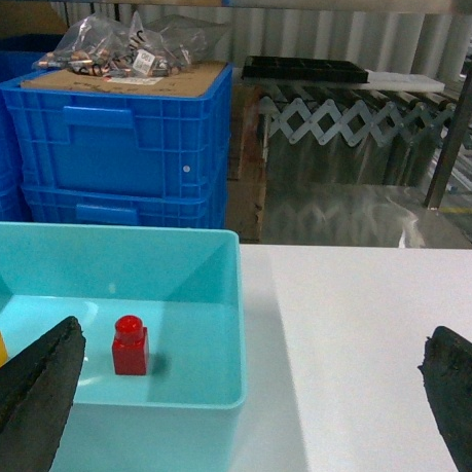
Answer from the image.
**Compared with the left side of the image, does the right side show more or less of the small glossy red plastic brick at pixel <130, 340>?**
Less.

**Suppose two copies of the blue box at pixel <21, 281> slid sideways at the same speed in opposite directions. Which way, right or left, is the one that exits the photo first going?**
Left.

